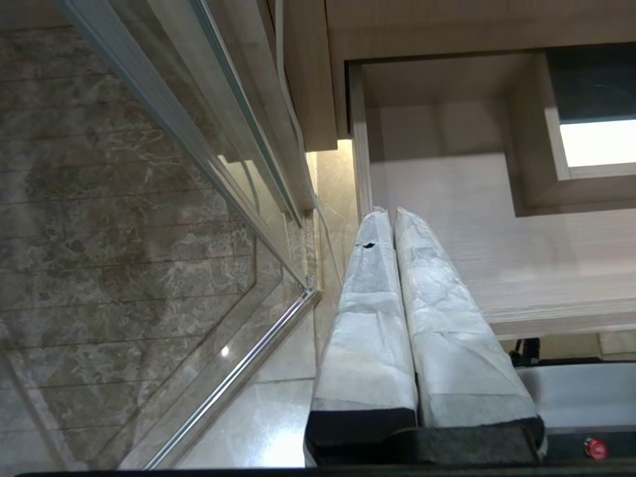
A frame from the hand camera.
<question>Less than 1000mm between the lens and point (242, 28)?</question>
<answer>yes</answer>
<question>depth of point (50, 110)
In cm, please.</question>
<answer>around 101.3cm</answer>
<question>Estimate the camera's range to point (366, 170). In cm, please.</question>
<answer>around 55.2cm</answer>
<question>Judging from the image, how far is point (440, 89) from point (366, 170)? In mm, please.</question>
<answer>around 229mm</answer>
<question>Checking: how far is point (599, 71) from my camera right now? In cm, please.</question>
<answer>around 72.9cm</answer>
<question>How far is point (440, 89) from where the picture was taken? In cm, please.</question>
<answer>around 67.0cm</answer>
